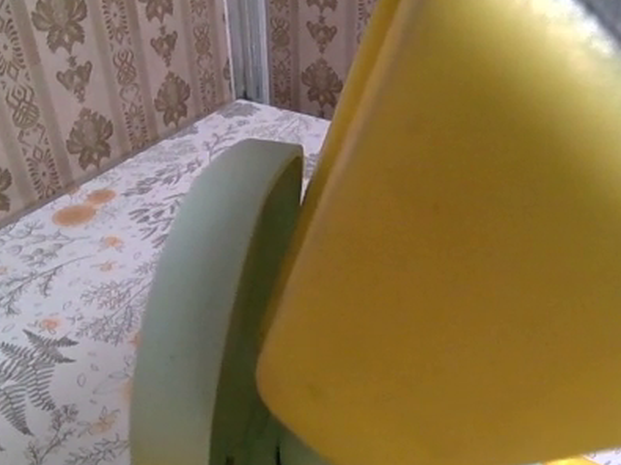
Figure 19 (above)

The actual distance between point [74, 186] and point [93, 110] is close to 0.09 meters.
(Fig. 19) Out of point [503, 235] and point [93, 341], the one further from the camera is point [93, 341].
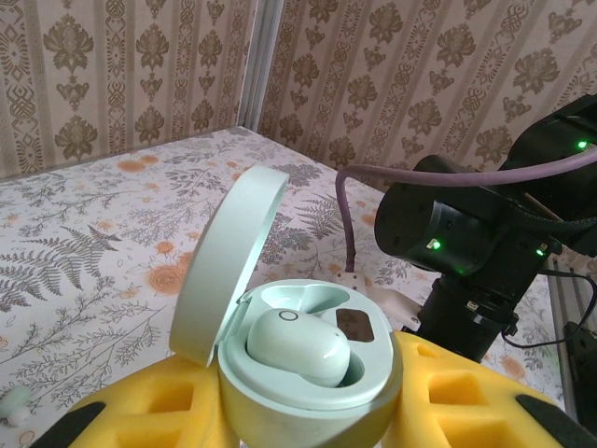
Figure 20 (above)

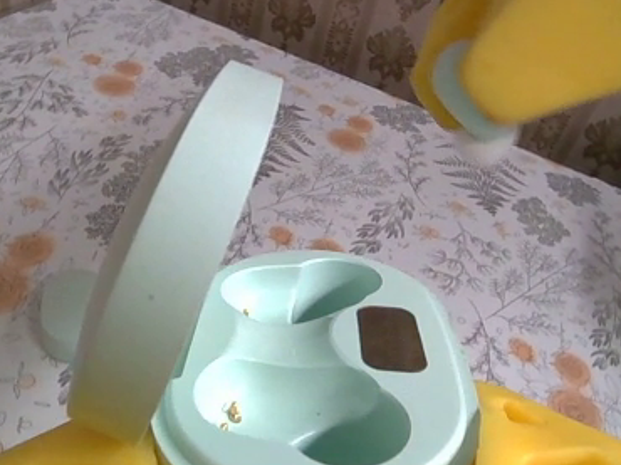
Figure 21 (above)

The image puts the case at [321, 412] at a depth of 0.08 meters.
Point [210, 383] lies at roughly 0.08 meters from the camera.
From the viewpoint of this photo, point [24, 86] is 0.60 meters away.
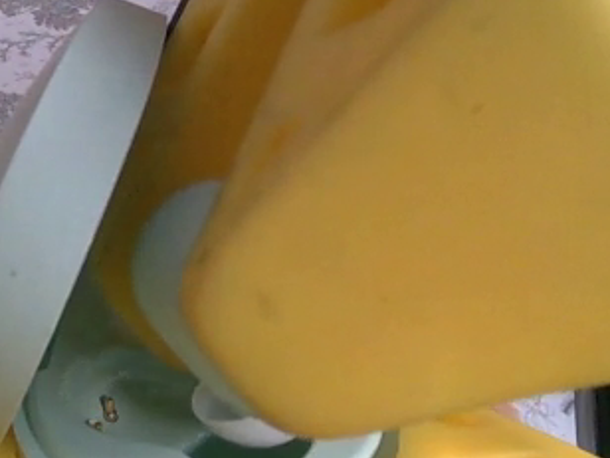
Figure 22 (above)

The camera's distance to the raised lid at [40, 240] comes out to 0.06 meters.
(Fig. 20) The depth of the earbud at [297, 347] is 0.07 meters.
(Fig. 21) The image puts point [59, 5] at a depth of 0.75 meters.
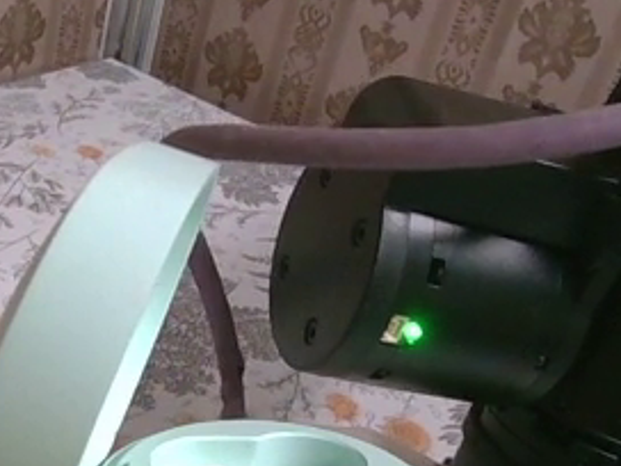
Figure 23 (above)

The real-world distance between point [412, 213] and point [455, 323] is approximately 0.03 meters.
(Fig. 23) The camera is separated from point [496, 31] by 0.77 meters.
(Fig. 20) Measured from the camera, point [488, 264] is 0.26 meters away.
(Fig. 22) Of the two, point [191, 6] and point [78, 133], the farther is point [191, 6].
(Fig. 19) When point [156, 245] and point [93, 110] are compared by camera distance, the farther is point [93, 110].
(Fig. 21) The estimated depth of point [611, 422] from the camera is 0.46 meters.
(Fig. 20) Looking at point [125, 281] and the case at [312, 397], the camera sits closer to the case at [312, 397].
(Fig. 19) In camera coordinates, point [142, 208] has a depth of 0.65 meters.
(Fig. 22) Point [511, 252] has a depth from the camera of 0.05 meters.
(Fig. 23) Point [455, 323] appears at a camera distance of 0.20 meters.
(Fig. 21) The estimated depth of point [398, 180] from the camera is 0.63 meters.
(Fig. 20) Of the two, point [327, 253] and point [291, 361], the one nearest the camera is point [291, 361].
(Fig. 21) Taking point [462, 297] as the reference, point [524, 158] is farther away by 0.20 meters.
